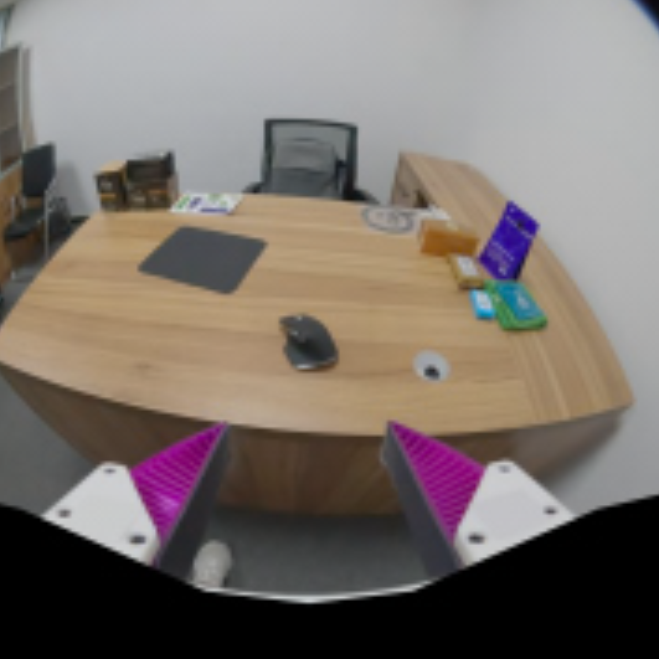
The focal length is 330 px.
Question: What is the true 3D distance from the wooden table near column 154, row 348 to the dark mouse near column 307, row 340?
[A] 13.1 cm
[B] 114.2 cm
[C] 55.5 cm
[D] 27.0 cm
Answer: [D] 27.0 cm

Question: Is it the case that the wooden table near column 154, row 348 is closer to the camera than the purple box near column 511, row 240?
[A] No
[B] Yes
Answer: [B] Yes

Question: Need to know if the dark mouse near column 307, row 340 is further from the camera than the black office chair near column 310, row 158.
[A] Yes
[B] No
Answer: [B] No

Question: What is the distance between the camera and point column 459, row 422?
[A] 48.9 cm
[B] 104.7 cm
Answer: [A] 48.9 cm

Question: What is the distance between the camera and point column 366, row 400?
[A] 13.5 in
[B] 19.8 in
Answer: [B] 19.8 in

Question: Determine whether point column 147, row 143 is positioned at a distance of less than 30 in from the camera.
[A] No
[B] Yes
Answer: [A] No

